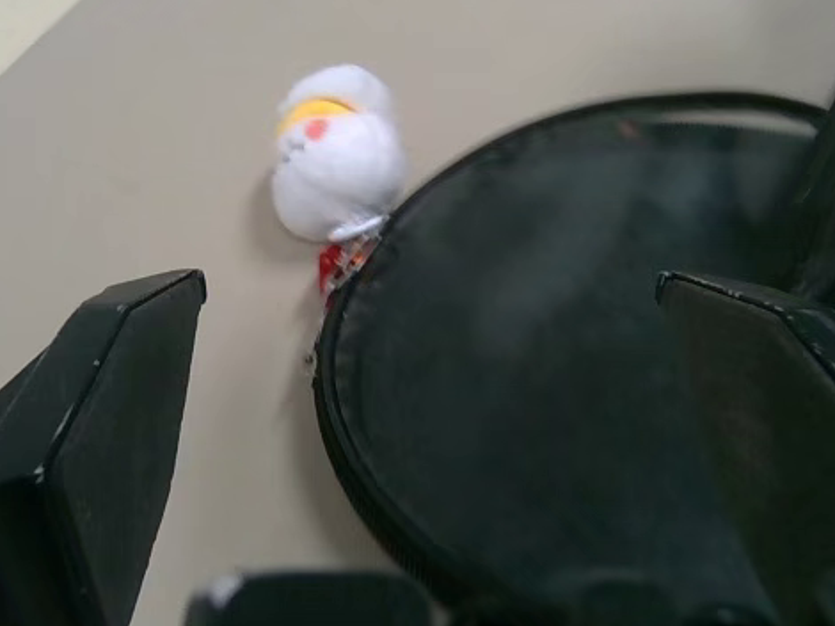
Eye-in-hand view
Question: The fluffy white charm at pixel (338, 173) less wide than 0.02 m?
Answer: No.

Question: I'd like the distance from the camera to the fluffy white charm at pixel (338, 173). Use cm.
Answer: 23.0 cm.

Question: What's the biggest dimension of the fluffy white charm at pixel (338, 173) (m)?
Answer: 0.064 m.

